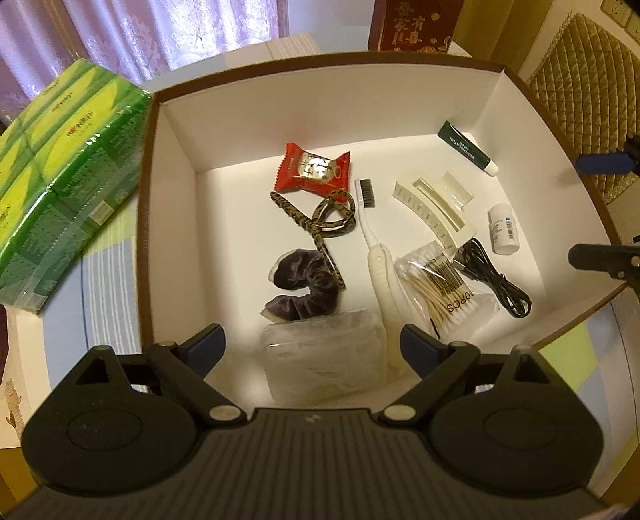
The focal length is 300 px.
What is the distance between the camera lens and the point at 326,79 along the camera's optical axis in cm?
20.3

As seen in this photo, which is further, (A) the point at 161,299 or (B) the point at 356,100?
(B) the point at 356,100

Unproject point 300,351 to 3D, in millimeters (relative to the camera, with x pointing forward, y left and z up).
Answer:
(189, 12, -60)

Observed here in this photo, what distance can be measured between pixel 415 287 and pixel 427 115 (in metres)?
0.178

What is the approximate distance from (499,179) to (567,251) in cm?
11.9

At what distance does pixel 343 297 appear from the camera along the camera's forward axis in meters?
0.237

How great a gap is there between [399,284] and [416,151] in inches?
5.89

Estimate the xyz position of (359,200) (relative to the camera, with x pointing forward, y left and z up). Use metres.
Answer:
(0.260, -0.036, 0.053)

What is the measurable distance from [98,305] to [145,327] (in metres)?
0.166

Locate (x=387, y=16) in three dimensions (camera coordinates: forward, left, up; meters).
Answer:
(0.262, -0.083, 0.293)

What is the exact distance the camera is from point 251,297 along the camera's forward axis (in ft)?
0.773

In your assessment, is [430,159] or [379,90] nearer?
[379,90]

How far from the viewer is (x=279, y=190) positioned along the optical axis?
0.264m

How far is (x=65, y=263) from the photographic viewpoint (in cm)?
21.9

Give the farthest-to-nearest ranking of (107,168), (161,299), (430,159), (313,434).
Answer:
(430,159), (107,168), (161,299), (313,434)

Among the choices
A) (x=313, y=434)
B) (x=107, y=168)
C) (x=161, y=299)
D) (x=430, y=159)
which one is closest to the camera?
(x=313, y=434)

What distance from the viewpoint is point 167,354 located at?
0.276 ft

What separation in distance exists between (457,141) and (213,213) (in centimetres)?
26.7

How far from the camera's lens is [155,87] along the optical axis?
1.067 feet

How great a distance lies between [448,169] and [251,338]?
25.5 cm

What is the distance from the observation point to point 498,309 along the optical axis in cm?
23.0

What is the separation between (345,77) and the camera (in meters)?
0.204

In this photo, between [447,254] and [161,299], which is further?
[447,254]
